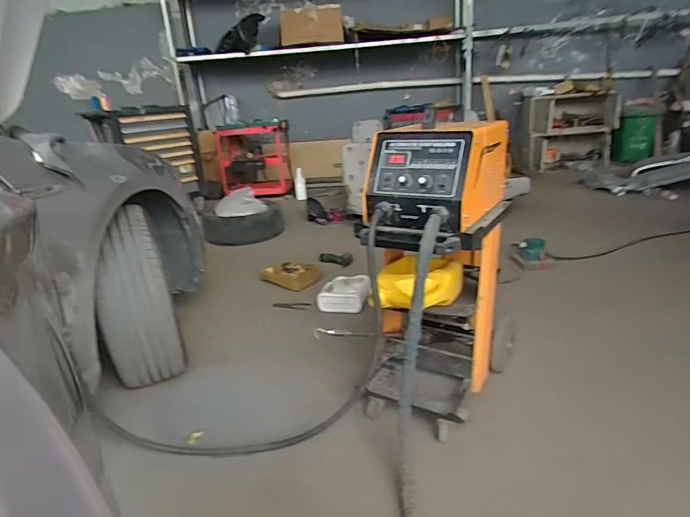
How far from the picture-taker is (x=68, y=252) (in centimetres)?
113.8

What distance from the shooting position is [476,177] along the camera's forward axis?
116.7cm

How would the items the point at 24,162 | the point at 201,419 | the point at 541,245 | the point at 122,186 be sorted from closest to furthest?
the point at 24,162 → the point at 122,186 → the point at 201,419 → the point at 541,245

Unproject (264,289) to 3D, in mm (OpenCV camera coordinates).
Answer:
(-439, 169, 2439)

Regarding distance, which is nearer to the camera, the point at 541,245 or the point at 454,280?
the point at 454,280

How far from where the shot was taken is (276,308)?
7.286 feet

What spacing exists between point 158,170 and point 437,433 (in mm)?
1529

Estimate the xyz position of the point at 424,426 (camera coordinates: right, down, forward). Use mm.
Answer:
(229, 481, 1280)

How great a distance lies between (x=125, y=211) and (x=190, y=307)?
841 millimetres

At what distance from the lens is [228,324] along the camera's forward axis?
2094 mm

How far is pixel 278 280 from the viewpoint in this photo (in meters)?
2.409

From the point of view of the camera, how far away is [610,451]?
0.953 m

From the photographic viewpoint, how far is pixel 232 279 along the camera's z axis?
2.618m

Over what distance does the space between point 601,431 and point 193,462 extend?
102.7 centimetres

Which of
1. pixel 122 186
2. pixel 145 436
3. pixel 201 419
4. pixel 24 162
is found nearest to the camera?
pixel 24 162

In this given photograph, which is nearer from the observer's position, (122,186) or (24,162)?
(24,162)

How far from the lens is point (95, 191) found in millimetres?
1265

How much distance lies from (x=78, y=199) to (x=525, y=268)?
2.139 meters

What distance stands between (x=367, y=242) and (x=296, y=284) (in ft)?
3.755

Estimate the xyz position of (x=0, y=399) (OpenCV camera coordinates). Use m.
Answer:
(-0.146, 0.060, 0.190)

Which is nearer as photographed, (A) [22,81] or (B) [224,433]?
(A) [22,81]

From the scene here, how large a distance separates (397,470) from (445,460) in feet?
0.470

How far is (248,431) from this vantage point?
1520 mm
